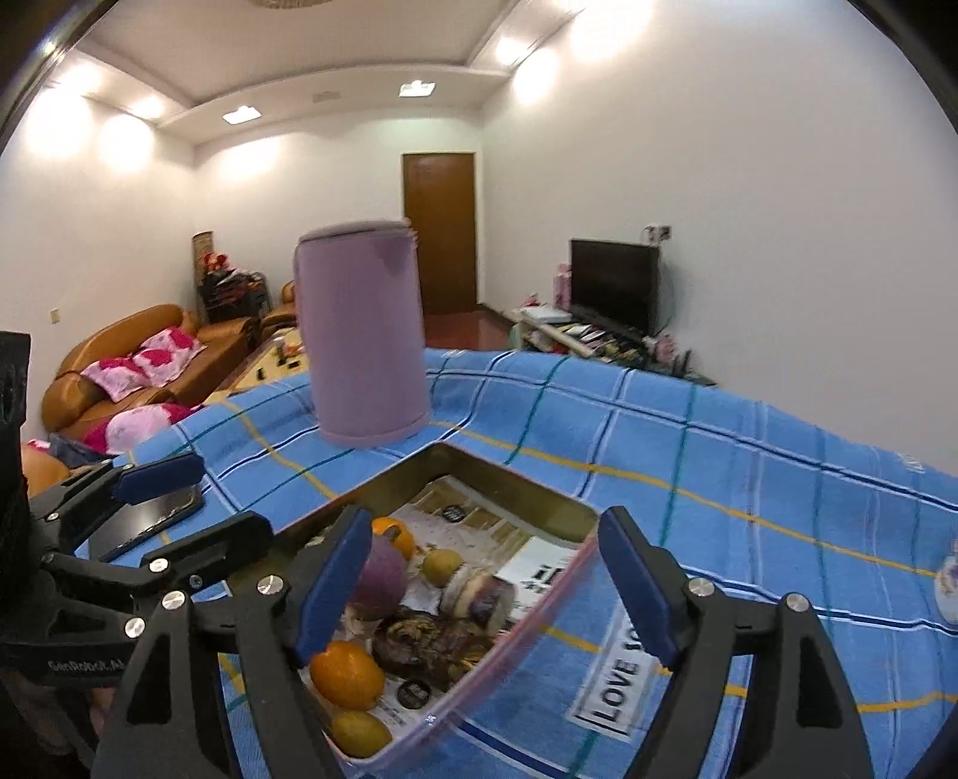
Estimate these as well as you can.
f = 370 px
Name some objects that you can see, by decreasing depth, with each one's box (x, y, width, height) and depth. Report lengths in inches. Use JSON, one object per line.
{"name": "brown wooden door", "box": [403, 153, 74, 162], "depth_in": 146.6}
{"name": "brown leather sofa", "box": [262, 282, 36, 58], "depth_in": 109.9}
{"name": "pink cylindrical container", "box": [554, 263, 17, 48], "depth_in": 90.7}
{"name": "black television", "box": [570, 239, 90, 98], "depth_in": 69.5}
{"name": "pink cylindrical container", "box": [294, 221, 135, 227], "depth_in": 12.3}
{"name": "clear plastic tray", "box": [237, 443, 361, 334], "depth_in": 9.7}
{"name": "orange fruit", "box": [372, 517, 44, 44], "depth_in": 8.8}
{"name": "small yellow-green fruit", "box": [421, 549, 42, 39], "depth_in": 8.3}
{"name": "purple onion", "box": [350, 531, 57, 89], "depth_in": 6.4}
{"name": "orange fruit", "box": [310, 641, 76, 70], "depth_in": 5.3}

